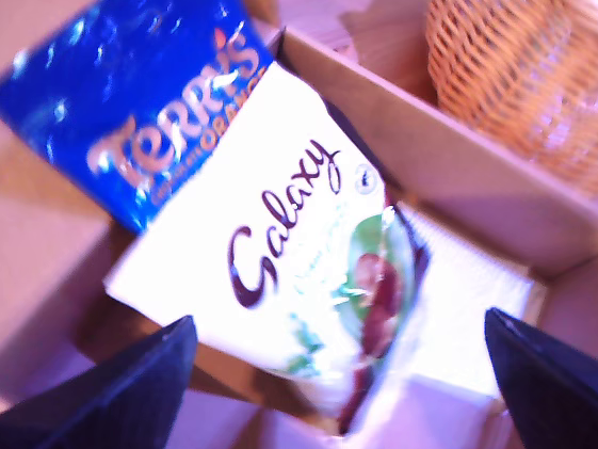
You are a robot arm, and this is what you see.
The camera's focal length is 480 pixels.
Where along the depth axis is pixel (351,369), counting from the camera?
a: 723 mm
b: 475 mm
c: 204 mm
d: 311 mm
c: 204 mm
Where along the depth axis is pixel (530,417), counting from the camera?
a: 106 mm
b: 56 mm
a: 106 mm
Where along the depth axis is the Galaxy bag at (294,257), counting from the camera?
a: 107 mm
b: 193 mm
b: 193 mm
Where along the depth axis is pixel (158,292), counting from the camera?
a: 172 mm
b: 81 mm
a: 172 mm
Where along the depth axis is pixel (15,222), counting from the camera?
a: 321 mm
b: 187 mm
b: 187 mm
